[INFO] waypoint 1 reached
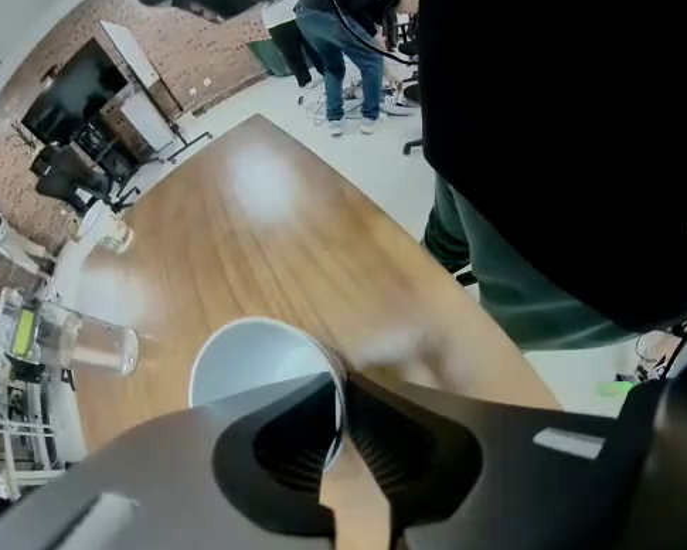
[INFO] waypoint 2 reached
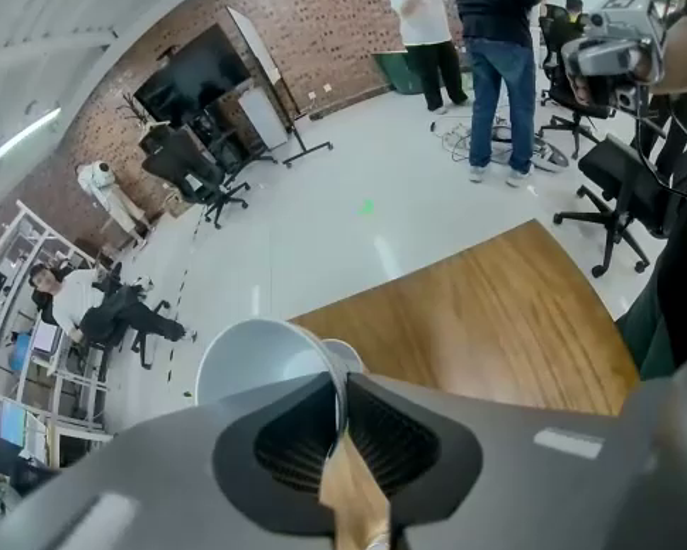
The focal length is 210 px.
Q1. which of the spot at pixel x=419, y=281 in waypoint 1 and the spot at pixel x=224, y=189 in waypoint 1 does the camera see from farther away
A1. the spot at pixel x=224, y=189 in waypoint 1

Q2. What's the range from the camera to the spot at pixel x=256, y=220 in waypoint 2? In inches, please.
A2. 71.7 inches

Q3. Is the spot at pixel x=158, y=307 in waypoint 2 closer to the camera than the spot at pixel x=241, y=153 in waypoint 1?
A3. nope

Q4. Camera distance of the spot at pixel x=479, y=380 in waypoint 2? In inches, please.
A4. 8.8 inches

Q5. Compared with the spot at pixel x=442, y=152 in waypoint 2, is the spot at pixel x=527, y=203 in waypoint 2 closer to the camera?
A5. yep

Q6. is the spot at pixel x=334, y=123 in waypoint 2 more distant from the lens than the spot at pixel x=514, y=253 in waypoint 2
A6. yep

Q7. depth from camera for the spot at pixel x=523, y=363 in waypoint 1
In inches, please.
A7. 5.5 inches

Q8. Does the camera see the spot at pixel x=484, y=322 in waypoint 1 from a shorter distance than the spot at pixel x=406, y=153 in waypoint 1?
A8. yep

